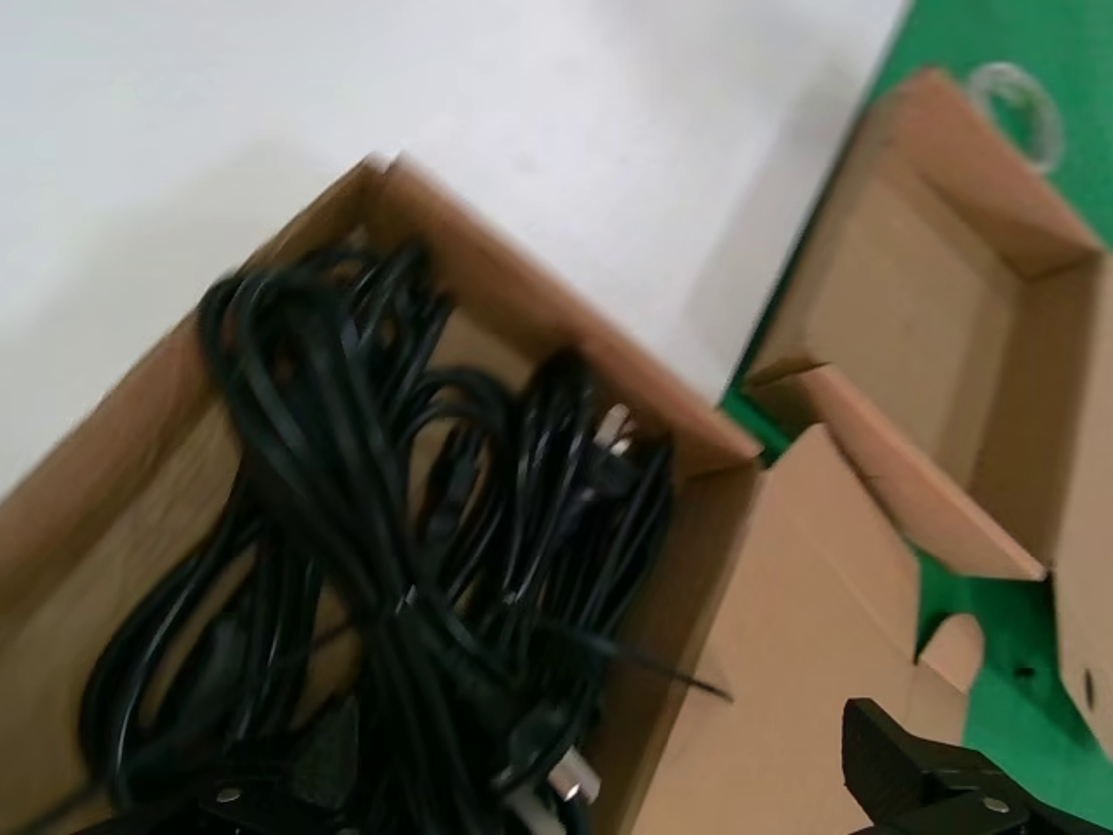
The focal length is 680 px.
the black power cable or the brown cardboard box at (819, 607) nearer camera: the black power cable
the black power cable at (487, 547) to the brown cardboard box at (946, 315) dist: 0.353 m
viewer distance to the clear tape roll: 0.516 m
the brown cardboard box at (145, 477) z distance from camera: 0.218 m
